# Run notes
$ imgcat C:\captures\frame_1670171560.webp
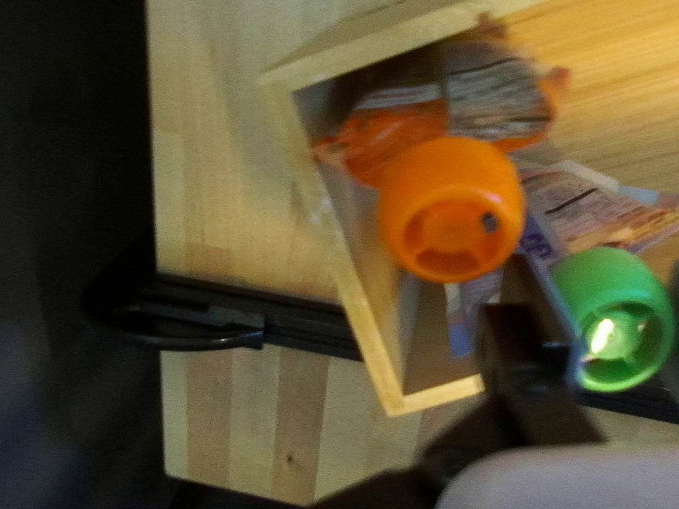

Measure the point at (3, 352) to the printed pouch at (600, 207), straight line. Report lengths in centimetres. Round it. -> 42 centimetres
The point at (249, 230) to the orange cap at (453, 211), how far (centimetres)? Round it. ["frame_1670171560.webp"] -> 22 centimetres
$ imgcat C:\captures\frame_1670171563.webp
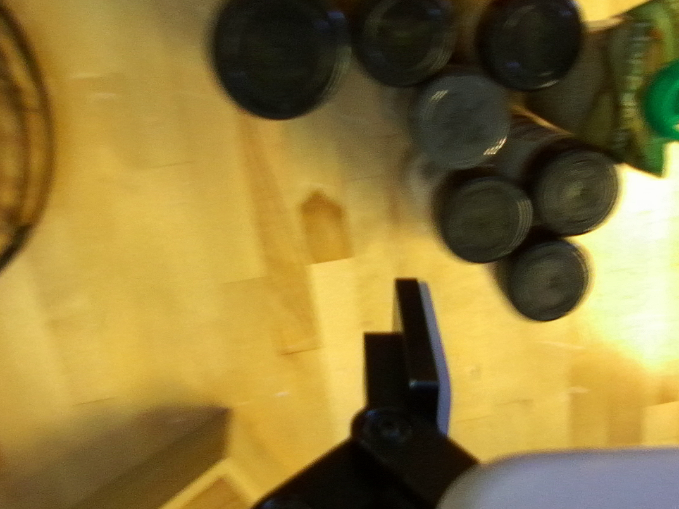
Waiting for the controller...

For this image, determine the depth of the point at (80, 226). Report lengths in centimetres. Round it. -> 40 centimetres
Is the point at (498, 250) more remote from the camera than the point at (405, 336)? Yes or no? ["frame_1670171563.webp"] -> yes
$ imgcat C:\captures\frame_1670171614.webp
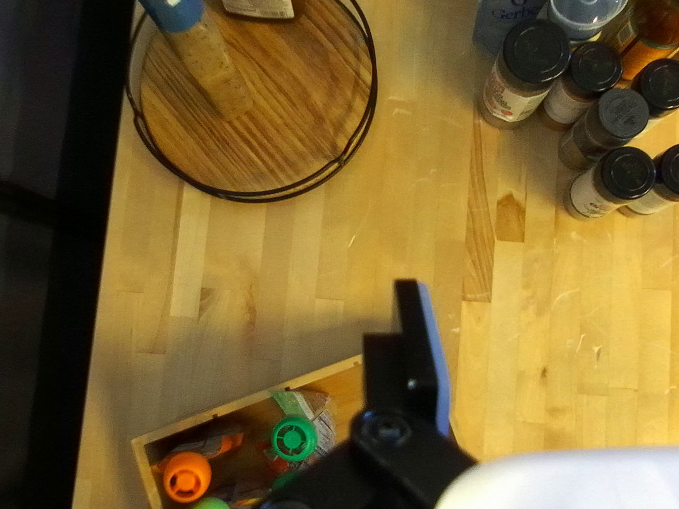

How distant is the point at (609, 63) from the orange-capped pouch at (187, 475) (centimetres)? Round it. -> 46 centimetres
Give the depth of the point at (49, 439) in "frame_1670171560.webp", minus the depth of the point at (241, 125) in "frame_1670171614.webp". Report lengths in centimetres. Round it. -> -11 centimetres
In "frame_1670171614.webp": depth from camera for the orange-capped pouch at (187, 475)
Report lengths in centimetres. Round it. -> 47 centimetres
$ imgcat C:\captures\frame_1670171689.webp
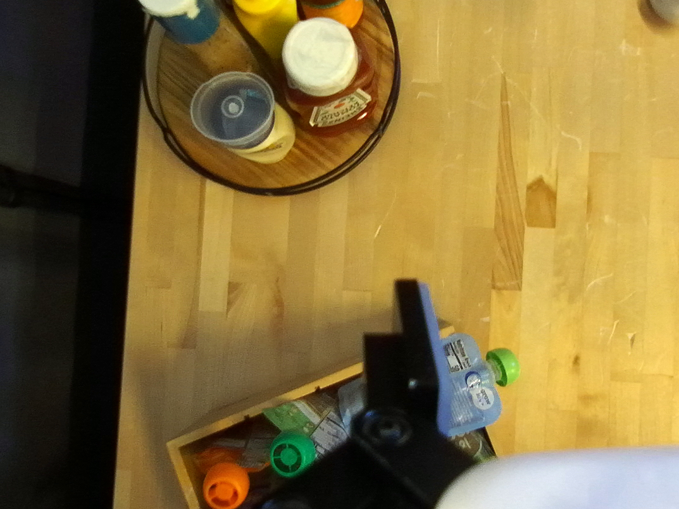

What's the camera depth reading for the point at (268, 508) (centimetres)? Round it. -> 10 centimetres
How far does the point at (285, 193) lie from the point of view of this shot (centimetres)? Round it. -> 63 centimetres
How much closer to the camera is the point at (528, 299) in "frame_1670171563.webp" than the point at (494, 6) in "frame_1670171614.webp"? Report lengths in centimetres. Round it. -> 27 centimetres
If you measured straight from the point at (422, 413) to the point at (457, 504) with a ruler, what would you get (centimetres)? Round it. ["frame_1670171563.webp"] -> 3 centimetres
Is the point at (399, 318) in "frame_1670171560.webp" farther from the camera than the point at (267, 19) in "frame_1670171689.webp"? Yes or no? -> no
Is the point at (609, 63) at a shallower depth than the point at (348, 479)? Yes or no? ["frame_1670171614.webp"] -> no
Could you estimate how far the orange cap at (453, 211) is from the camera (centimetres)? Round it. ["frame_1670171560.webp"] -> 14 centimetres
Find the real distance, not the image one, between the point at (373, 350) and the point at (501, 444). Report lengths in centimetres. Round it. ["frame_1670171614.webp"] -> 53 centimetres
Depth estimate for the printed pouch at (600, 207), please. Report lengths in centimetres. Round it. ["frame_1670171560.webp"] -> 20 centimetres
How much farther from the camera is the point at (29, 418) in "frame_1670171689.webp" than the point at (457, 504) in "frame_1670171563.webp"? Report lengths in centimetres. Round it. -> 69 centimetres
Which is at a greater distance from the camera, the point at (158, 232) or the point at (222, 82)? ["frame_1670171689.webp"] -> the point at (158, 232)
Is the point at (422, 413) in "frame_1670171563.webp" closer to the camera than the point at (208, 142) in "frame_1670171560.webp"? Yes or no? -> yes
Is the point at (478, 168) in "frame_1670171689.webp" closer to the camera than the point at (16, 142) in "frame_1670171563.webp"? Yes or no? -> no
